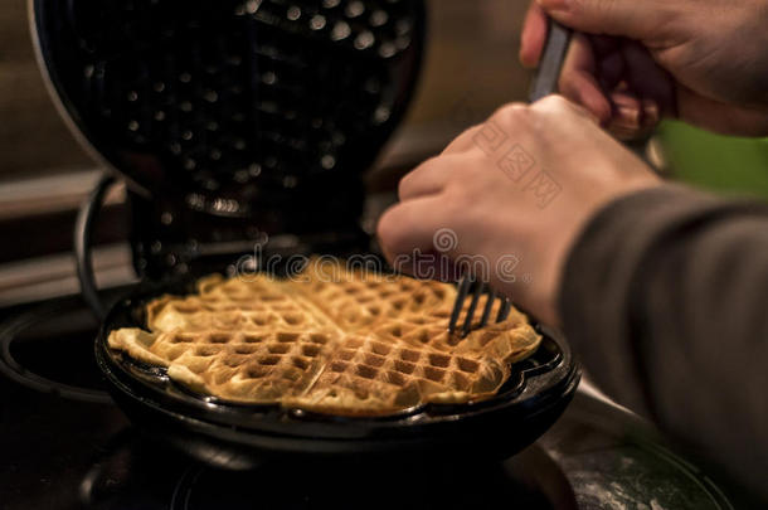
What does the waffle at [327, 344] measure lengthwise? Answer: 166 millimetres.
distance from camera to the waffle at [327, 344]? Answer: 462 millimetres.
